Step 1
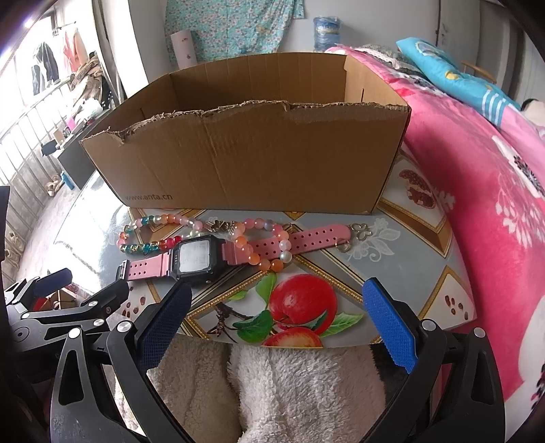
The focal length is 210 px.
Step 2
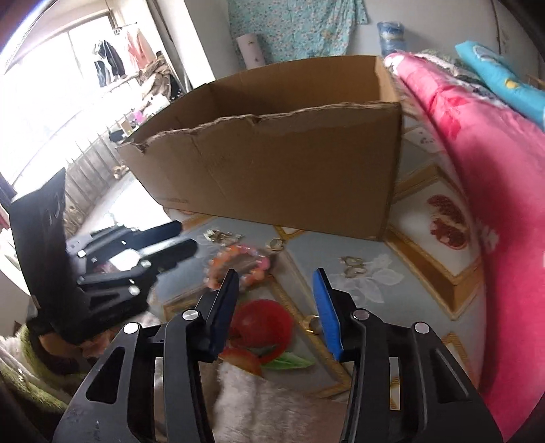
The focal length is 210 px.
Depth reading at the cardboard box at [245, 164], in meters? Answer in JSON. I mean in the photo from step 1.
{"result_m": 0.161}
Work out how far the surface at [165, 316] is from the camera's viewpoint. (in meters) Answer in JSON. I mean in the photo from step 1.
{"result_m": 0.082}
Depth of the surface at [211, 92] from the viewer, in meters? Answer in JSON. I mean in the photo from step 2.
{"result_m": 0.323}
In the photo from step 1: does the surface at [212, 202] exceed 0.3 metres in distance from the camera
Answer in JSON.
{"result": false}
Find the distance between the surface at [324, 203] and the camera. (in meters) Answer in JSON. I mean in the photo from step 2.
{"result_m": 0.148}
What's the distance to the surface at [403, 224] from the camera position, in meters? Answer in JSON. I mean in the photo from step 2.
{"result_m": 0.161}
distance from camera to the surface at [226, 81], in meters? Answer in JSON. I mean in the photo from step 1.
{"result_m": 0.280}
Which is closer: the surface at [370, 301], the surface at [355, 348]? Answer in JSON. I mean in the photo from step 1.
{"result": "surface at [370, 301]"}
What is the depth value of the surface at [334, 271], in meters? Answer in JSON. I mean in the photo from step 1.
{"result_m": 0.163}
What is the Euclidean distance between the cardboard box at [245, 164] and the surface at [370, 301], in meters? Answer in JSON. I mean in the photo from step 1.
{"result_m": 0.132}
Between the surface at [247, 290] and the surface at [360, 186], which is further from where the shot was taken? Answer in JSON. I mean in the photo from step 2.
{"result": "surface at [247, 290]"}
